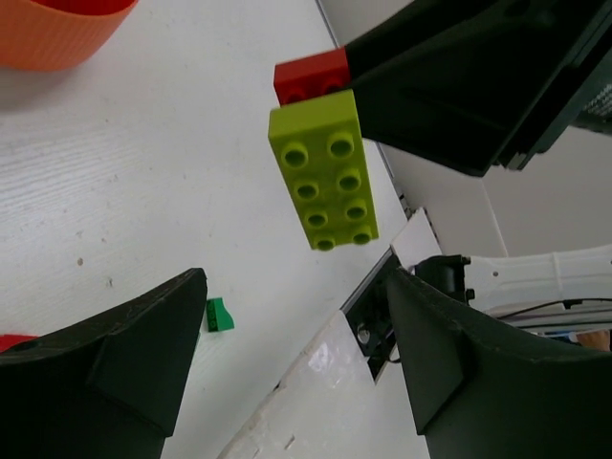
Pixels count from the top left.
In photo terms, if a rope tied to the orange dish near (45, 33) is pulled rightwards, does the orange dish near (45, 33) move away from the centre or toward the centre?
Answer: toward the centre
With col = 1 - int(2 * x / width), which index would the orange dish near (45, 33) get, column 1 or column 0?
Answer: column 1
